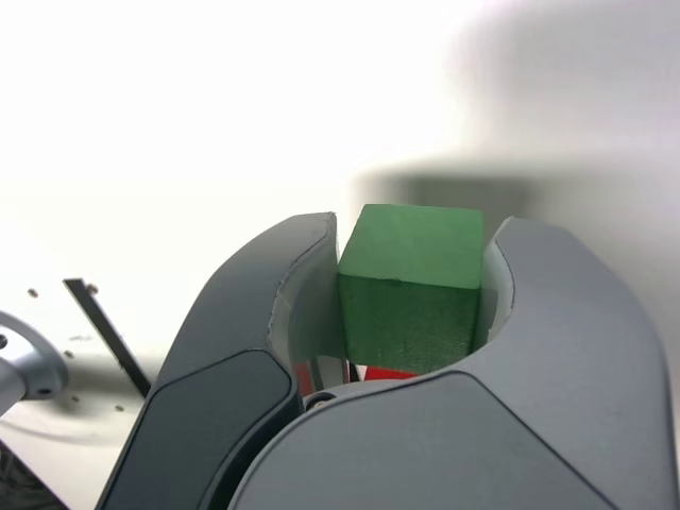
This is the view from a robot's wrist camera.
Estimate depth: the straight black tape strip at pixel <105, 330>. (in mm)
324 mm
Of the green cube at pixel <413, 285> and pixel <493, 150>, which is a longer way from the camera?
pixel <493, 150>
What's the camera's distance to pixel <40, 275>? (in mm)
308 mm
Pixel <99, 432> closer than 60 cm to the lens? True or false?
true
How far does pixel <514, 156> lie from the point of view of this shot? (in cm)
18 cm
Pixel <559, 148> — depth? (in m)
0.17 m
